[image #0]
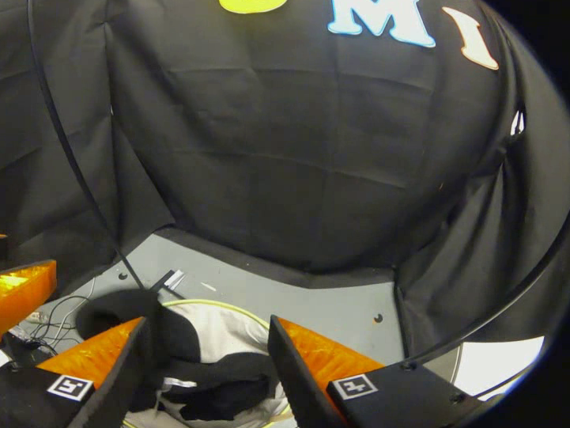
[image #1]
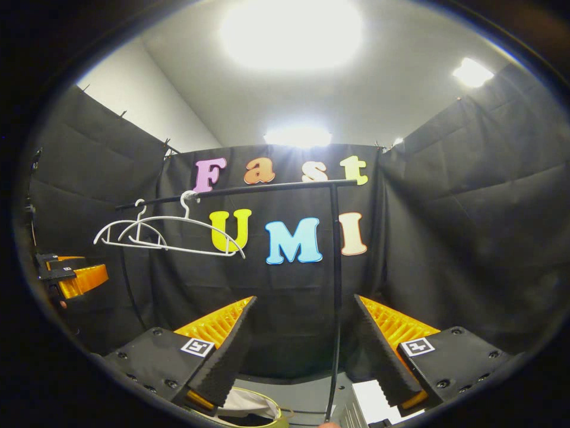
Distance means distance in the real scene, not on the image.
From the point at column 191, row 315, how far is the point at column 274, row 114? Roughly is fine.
Roughly 2.85 m

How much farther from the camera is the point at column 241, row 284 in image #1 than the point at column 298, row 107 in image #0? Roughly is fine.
0.34 m

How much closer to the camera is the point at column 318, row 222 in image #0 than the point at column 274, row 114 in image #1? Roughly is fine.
1.56 m

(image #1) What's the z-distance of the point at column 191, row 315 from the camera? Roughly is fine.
Roughly 0.94 m

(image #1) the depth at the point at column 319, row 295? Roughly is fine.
Roughly 1.00 m

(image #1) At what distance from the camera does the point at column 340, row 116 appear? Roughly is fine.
Roughly 2.39 m

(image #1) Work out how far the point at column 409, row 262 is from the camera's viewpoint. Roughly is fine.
Roughly 0.79 m

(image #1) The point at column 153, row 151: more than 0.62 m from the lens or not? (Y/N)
Y

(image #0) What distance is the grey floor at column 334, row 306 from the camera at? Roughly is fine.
Roughly 0.99 m

